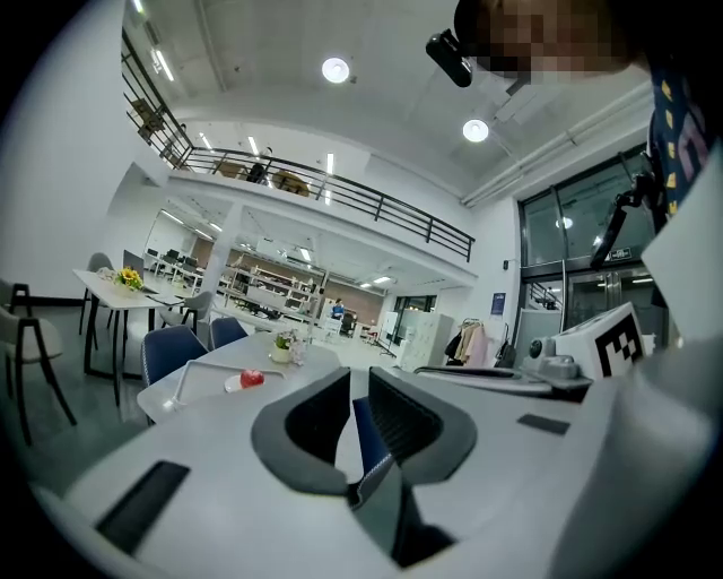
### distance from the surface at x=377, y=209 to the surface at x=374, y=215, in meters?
0.21 metres

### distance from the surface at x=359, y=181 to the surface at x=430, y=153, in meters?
2.11 metres

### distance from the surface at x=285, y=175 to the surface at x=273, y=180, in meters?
0.28 metres

